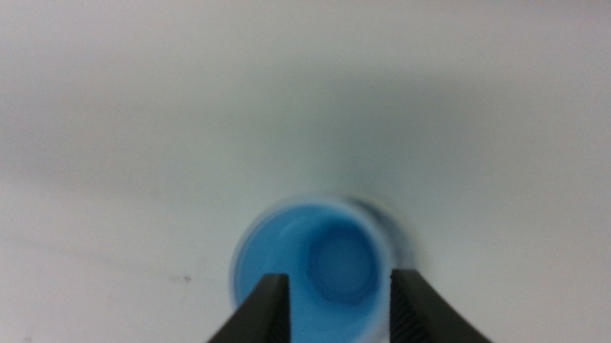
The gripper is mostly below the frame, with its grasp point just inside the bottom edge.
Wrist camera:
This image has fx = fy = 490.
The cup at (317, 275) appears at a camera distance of 26.5 cm.
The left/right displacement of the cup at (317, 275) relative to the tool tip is 0.8 cm left.
